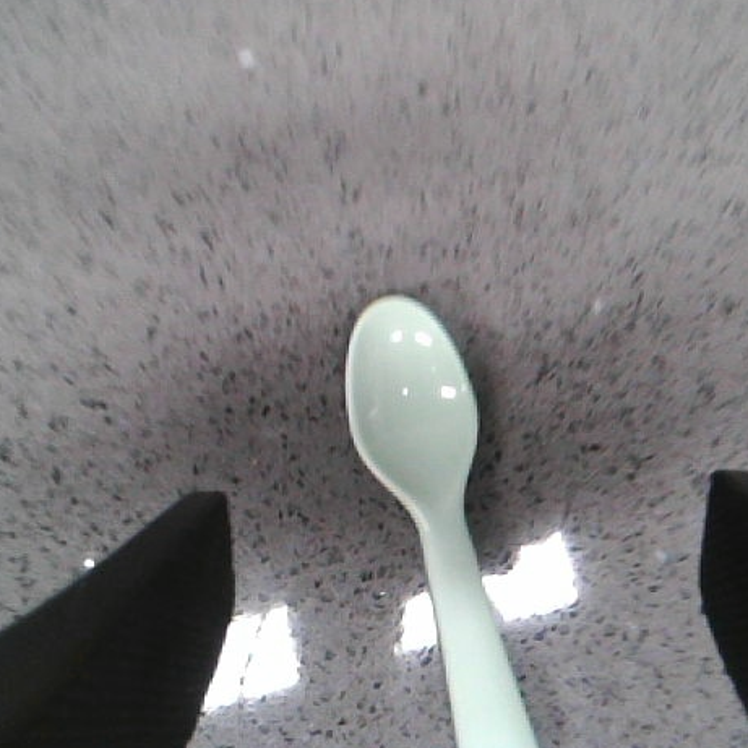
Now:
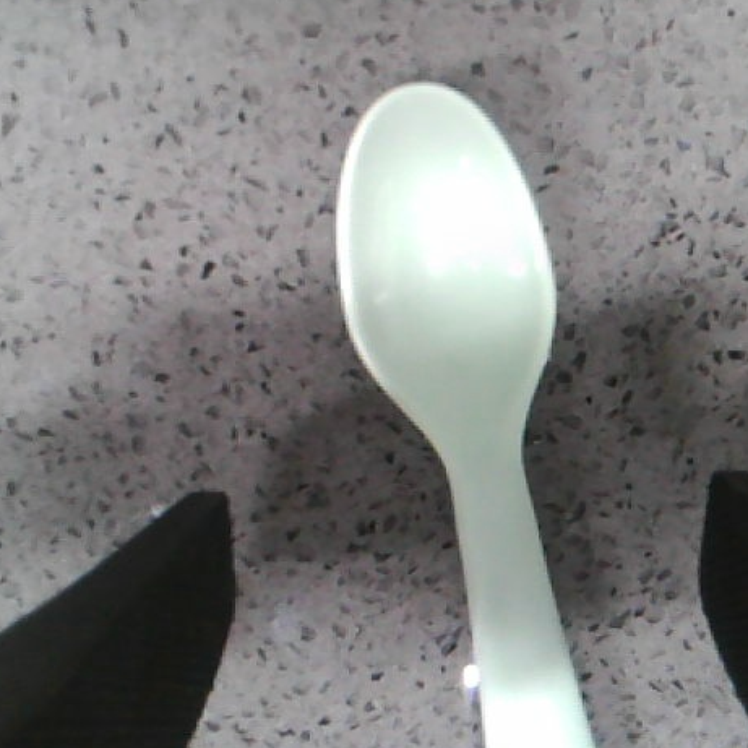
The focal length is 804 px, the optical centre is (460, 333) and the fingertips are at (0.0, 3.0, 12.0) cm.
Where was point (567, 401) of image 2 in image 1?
[491, 483]
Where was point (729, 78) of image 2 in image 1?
[569, 285]
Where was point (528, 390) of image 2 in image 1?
[464, 473]
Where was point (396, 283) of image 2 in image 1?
[381, 404]
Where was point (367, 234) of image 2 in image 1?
[364, 378]
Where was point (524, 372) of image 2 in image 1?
[462, 461]
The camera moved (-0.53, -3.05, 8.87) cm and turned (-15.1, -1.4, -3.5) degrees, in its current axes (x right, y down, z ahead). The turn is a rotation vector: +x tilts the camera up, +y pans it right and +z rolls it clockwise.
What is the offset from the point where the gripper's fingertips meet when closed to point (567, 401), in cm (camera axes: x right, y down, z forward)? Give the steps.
Same point in image 1: (491, 483)
Lens distortion: small
Without the rotation = (491, 483) rotated by (15.1, 1.4, 3.5) degrees = (508, 272)
Parallax in y = 272 − 401 = -129 px
Pixels from centre = 272 − 333 = -61 px
Depth = (focal length × move down − pixels from centre × move ahead) / parallax = (804 × (-3.05) − (-61) × 8.87) / (-129) = (-2452.2 − (-541.07)) / (-129) = -1911.13 / (-129) = 14.8 cm
Right of the camera = (x − centre x) × depth / focal length = (567 − 460) × 14.8 / 804 = 2.0 cm
Down from the camera = (y − centre y) × depth / focal length = (401 − 333) × 14.8 / 804 = 1.3 cm
Offset = (right, down, depth) − fingertips = (2.0, 1.3, 14.8) − (0.0, 3.0, 12.0) = (2.0, -1.7, 2.8) cm
Would closing now pinch that exact spot? no
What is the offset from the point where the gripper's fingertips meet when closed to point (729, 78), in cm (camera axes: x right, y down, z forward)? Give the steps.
Same point in image 1: (569, 285)
Lens distortion: small
Without the rotation = (569, 285) rotated by (15.1, 1.4, 3.5) degrees = (605, 71)
Parallax in x = 605 − 729 = -124 px
Pixels from centre = 605 − 460 = 145 px
Depth = (focal length × move right − pixels from centre × move ahead) / parallax = (804 × (-0.53) − 145 × 8.87) / (-124) = (-426.12 − 1286.15) / (-124) = -1712.27 / (-124) = 13.8 cm
Right of the camera = (x − centre x) × depth / focal length = (729 − 460) × 13.8 / 804 = 4.6 cm
Down from the camera = (y − centre y) × depth / focal length = (78 − 333) × 13.8 / 804 = -4.4 cm
Offset = (right, down, depth) − fingertips = (4.6, -4.4, 13.8) − (0.0, 3.0, 12.0) = (4.6, -7.4, 1.8) cm
Would closing now pinch that exact spot? no
